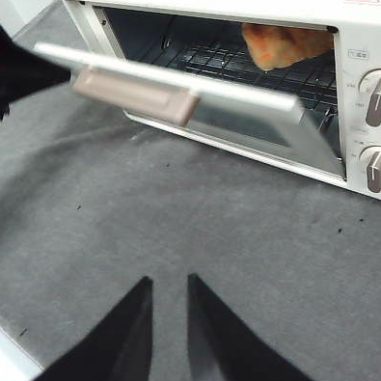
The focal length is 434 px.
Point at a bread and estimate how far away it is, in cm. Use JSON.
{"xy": [285, 44], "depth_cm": 36.5}
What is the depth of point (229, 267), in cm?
42.1
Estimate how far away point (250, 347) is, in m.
0.082
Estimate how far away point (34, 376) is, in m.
0.417
